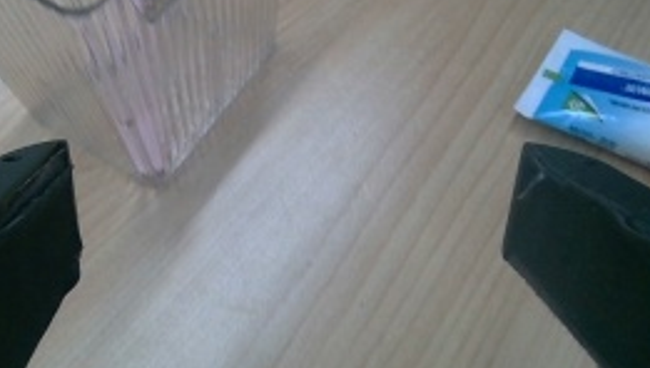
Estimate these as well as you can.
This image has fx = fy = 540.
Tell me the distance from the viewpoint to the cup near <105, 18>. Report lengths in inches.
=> The cup near <105, 18> sits about 5.4 inches away.
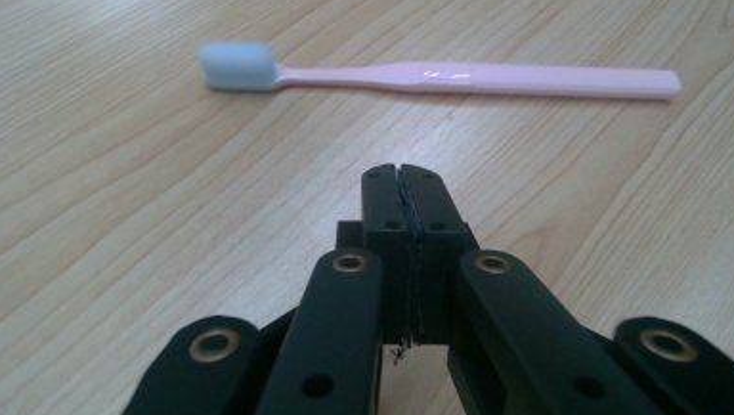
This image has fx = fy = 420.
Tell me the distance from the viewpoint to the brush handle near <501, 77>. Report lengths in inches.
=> The brush handle near <501, 77> sits about 6.4 inches away.
